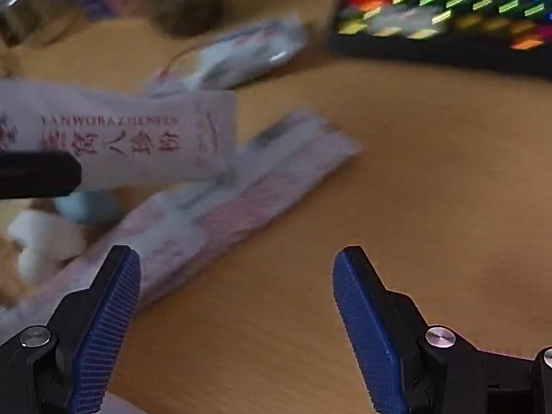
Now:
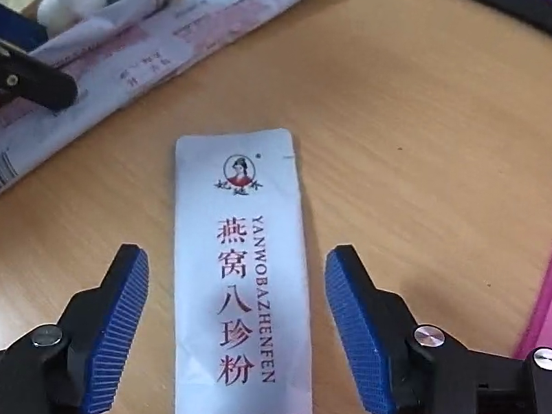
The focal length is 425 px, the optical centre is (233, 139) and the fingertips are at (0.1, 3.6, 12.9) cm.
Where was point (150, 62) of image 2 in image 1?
[163, 254]
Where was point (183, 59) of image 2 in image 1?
[198, 249]
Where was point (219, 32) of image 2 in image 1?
[231, 231]
